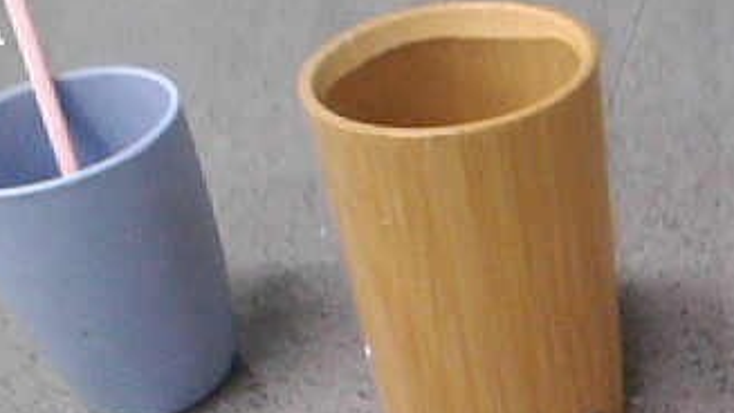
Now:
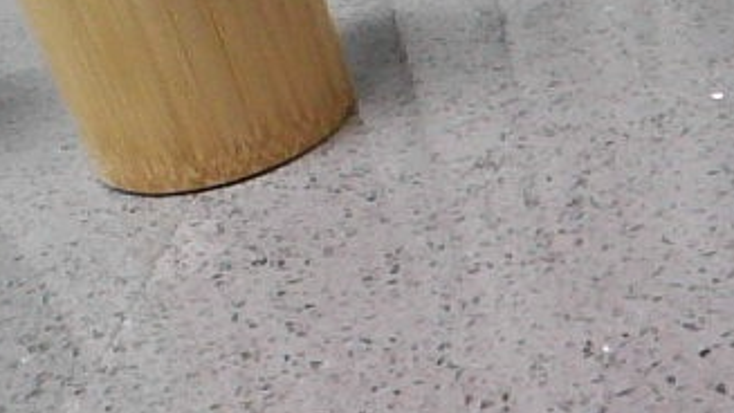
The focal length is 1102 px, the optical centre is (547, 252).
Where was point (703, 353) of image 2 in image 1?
out of view
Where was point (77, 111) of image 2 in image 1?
[392, 412]
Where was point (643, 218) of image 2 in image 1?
out of view
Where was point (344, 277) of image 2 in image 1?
out of view
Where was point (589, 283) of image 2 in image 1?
out of view
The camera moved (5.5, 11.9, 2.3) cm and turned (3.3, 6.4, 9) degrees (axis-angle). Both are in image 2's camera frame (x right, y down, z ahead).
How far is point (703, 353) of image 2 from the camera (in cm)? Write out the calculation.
Same point in image 1: out of view, so can't triangulate
Depth ≈ 21.7 cm
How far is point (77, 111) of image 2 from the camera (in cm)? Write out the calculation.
Same point in image 1: (392, 412)
Lens distortion: small
With the camera's turn undone = (392, 412) rotated by (-3.3, -6.4, -9) degrees = (295, 514)
Shift in y = 514 − 111 = 403 px
Pixels from centre = 514 − 252 = 262 px
Depth = (focal length × move down − pixels from centre × move ahead) ÷ shift = (1102 × 11.9 − 262 × 2.3) ÷ 403 = (13113.8 − 602.6) ÷ 403 = 12511.2 ÷ 403 = 31.0 cm
